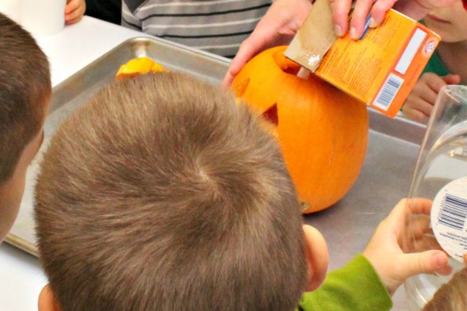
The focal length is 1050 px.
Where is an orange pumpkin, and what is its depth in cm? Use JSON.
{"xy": [308, 126], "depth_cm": 124.8}
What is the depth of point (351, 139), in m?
1.262
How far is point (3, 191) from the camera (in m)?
1.143
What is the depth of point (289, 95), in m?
1.253
